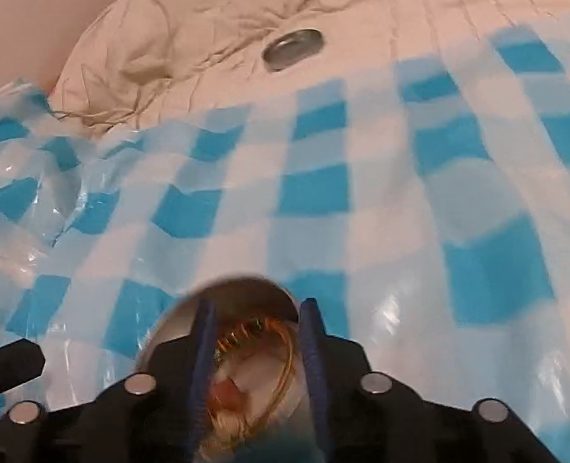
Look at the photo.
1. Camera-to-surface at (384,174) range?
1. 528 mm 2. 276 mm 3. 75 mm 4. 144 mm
2
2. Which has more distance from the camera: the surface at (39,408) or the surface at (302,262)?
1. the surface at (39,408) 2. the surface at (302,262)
2
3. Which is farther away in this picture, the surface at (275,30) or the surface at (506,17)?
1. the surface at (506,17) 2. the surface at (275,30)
2
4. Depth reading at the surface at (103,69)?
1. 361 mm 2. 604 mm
2
